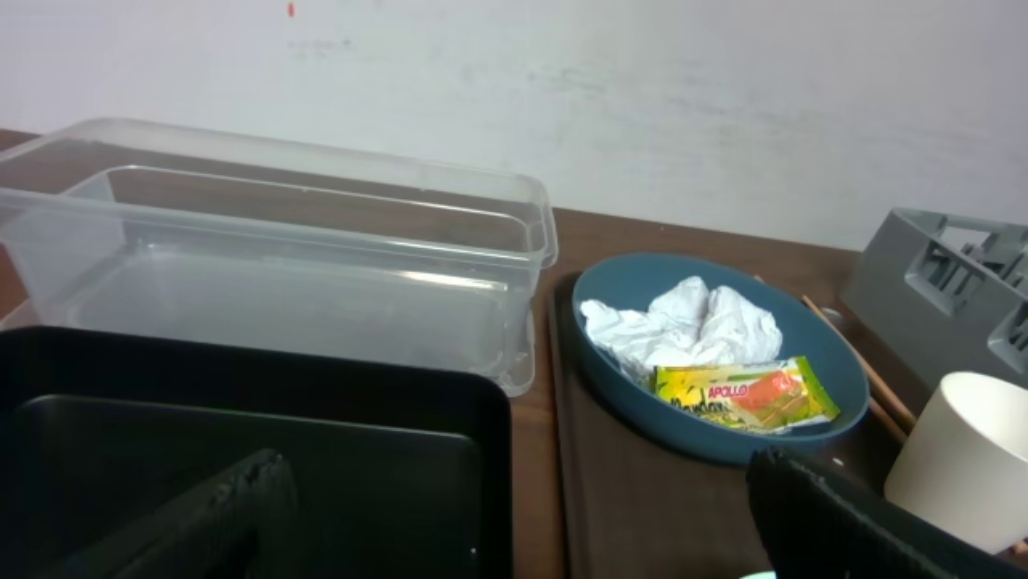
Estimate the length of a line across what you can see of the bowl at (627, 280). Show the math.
True size: about 19.1 cm
Opposite edges: (575, 316), (863, 412)
Size in pixels = sqrt((863 - 575)^2 + (412 - 316)^2) = 304 px
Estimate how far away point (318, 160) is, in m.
0.39
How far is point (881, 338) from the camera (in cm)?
48.6
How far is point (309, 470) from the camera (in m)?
0.27
